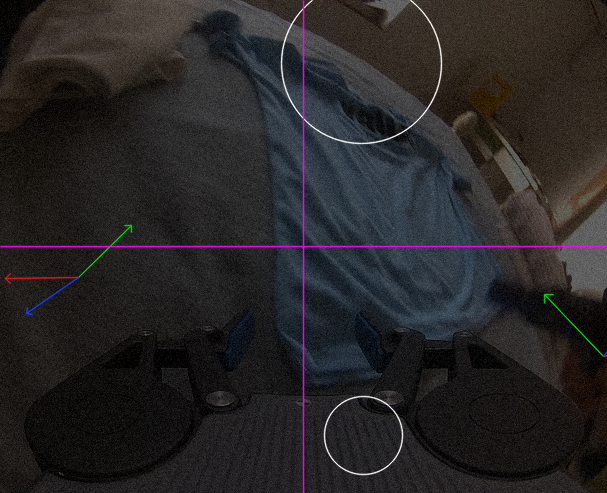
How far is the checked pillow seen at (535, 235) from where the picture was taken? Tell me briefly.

0.49 m or so.

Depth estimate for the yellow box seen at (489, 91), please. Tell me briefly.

Close to 1.20 m.

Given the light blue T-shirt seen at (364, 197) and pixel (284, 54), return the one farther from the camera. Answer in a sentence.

Pixel (284, 54) is the more distant one.

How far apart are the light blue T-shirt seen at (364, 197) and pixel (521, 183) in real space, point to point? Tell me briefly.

1.31 m or so.

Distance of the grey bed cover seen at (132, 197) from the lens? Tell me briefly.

Depth: 0.14 m.

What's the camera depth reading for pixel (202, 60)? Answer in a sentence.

I'd estimate 0.26 m.

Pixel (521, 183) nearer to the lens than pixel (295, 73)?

no

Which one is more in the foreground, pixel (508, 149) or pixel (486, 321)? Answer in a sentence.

Pixel (486, 321) is the nearer one.

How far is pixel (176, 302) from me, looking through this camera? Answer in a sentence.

I'd estimate 0.13 m.

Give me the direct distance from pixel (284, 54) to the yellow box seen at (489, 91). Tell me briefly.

Roughly 1.55 m.

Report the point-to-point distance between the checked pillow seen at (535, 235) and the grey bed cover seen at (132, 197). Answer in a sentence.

That's roughly 0.71 m.

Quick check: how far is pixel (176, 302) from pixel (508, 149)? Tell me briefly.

approx 1.59 m

